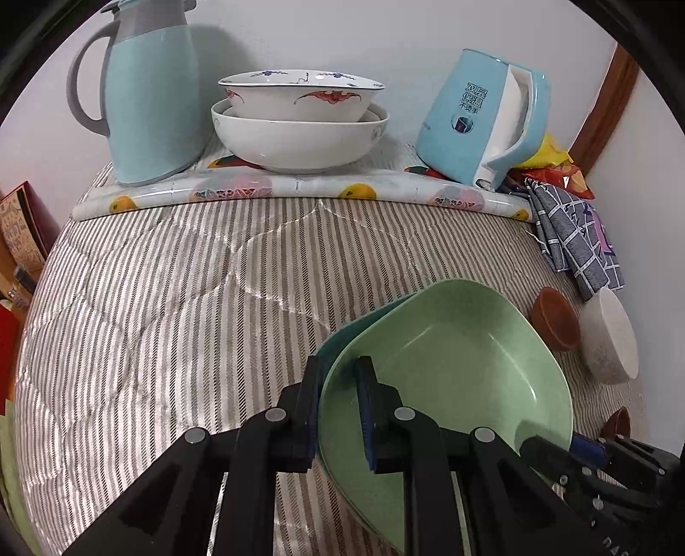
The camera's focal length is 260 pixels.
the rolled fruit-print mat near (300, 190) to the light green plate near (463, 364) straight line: 202 mm.
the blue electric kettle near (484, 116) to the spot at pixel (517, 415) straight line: 325 mm.
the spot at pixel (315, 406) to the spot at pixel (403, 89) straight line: 449 mm.
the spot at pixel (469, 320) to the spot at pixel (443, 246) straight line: 117 mm.
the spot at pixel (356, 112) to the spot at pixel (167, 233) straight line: 214 mm.
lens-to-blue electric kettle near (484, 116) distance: 230 mm.
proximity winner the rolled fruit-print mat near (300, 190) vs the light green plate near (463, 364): The light green plate.
